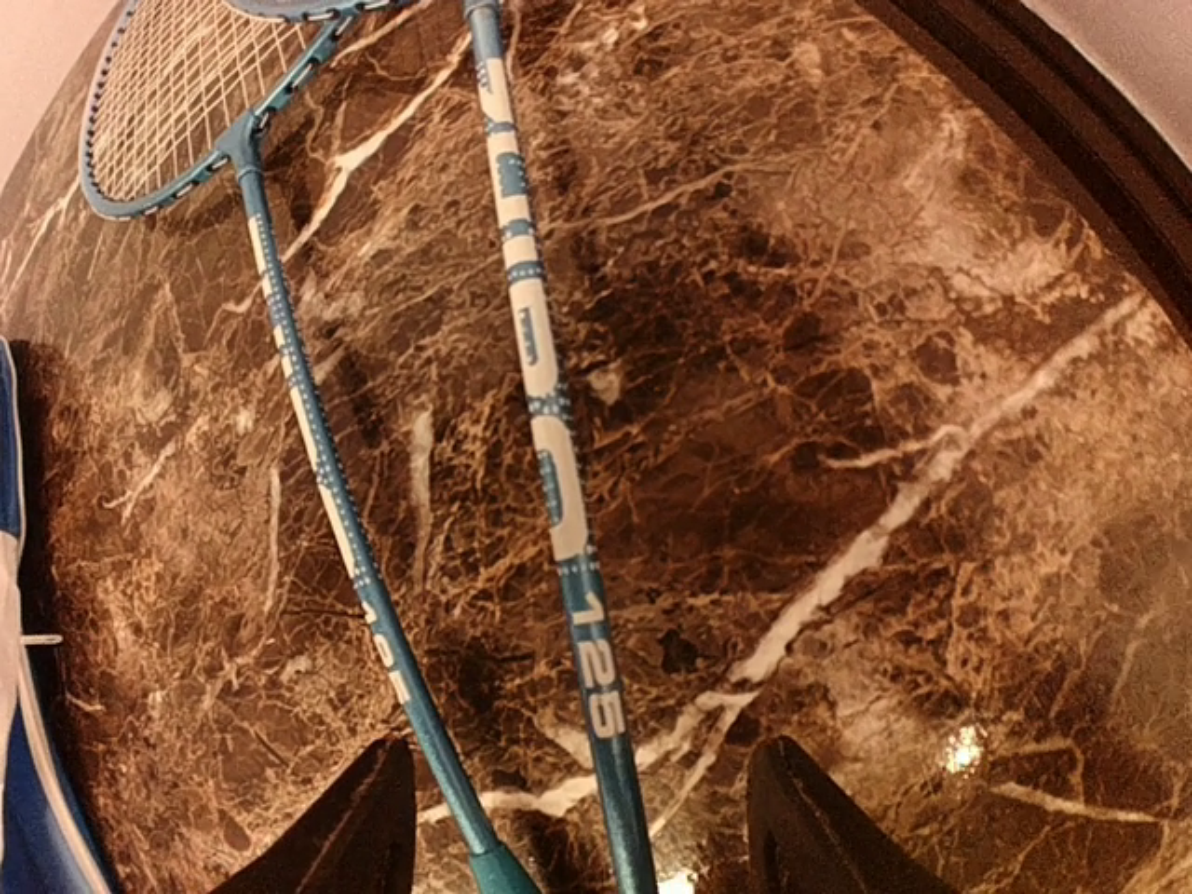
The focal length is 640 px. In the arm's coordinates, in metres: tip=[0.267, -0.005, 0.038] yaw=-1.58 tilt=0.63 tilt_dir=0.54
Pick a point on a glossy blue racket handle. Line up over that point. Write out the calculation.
Glossy blue racket handle: at (582, 582)
Where the gripper would land: (586, 766)
Error right in the image ≈ -0.001 m
Error up in the image ≈ 0.031 m
Image right, in the arm's axes = (cos(yaw), sin(yaw)) = (cos(-1.58), sin(-1.58)) = (-0.009, -1.000)
Image up, in the arm's axes = (-sin(yaw), cos(yaw)) = (1.000, -0.009)
Move = error right × image right + error up × image up = -0.001 × (-0.009, -1.000) + 0.031 × (1.000, -0.009) = (0.031, 0.001) m
New position = tip + move = (0.267, -0.005) + (0.031, 0.001) = (0.298, -0.004) m
Distance to move = √(0.031² + 0.001²) = 0.031 m
Lined up to begin with (within 0.02 m)? 0.031 ≥ 0.02, so no
